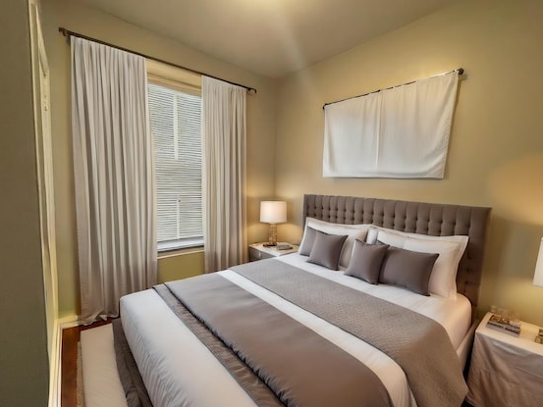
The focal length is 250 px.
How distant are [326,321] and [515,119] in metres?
2.06

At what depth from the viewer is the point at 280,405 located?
1038mm

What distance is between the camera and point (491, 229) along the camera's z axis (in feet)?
6.40

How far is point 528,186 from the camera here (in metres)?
1.77

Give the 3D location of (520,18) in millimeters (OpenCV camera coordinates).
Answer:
(1841, -1368, 1764)

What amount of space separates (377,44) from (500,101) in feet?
4.35

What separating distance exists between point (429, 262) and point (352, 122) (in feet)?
5.58

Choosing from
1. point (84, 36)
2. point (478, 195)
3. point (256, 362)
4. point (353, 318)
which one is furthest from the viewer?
point (84, 36)

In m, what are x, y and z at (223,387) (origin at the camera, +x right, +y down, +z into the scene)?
(-0.21, 0.81, 1.13)

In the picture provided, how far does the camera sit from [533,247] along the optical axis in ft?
5.75

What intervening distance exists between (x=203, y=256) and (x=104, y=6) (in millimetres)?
2765

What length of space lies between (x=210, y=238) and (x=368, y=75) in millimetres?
2716

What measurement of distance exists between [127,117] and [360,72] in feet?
8.34

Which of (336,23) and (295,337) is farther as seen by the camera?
(336,23)

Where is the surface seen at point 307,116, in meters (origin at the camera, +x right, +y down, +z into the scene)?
(0.51, -1.19, 3.42)

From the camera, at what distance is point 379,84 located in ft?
8.66

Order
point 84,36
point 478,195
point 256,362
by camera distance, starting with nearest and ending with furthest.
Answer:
point 256,362, point 478,195, point 84,36

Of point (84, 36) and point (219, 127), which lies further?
point (219, 127)

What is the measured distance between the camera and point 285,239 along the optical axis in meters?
3.86

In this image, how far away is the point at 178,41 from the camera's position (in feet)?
9.58

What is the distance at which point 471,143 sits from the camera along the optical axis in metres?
2.04

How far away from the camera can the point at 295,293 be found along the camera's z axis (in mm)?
1966

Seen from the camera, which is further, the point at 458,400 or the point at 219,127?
the point at 219,127
